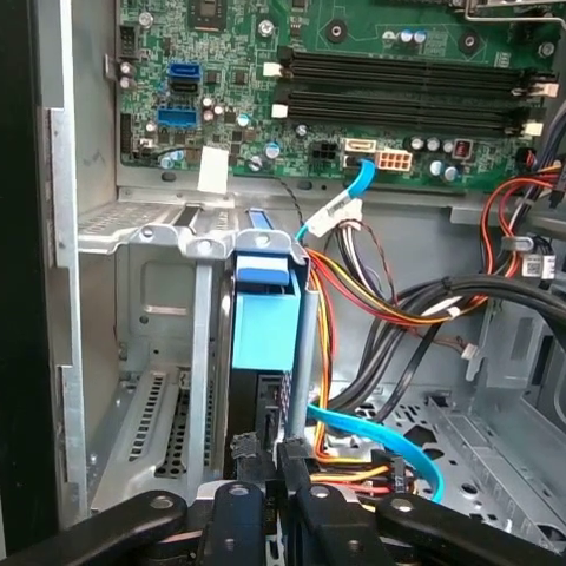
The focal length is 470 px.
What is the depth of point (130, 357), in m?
0.331
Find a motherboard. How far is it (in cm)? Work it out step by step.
Position in the image: (308, 89)
Edges: (119, 76), (545, 101)
Size in the image = sqrt((545 - 119)^2 + (101 - 76)^2) = 427 px
Actual size: about 24.4 cm
Distance = focal length * actual size / size in the image = 470 * 24.4 / 427 = 26.9 cm
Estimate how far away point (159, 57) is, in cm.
26.4
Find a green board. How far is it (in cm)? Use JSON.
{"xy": [237, 52], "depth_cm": 26.4}
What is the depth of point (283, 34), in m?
0.262
